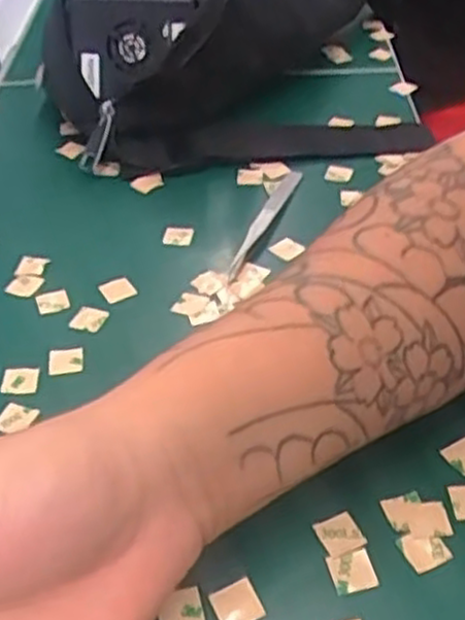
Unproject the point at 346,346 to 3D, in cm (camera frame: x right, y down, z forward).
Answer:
(4.0, 1.3, 27.5)

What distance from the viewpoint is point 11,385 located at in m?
0.35

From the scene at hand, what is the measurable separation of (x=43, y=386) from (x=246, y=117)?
0.25 metres

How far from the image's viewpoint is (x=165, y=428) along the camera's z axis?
0.771 ft

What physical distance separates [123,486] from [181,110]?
331 mm

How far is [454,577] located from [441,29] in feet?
3.00

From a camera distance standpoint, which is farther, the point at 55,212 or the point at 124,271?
the point at 55,212

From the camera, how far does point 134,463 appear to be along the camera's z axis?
22.5 cm

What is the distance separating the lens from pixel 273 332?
270 millimetres

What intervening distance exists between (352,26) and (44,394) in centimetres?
43.6

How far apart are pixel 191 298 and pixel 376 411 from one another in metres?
0.14

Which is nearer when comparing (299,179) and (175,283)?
(175,283)

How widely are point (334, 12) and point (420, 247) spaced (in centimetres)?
37.9

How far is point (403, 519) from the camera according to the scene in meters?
0.29

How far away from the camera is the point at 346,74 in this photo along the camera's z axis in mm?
591

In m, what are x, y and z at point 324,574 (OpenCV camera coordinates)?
(0.033, 0.094, 0.276)

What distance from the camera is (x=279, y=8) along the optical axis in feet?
1.79

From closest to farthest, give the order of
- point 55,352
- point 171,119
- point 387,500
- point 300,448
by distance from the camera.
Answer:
point 300,448 < point 387,500 < point 55,352 < point 171,119

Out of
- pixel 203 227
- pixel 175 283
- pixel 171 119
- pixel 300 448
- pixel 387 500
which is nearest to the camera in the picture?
pixel 300 448

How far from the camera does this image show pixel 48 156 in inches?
20.48

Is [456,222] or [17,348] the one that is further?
[17,348]

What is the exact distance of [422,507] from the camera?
294 millimetres

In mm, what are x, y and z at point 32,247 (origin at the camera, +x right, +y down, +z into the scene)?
(-108, -34, 429)
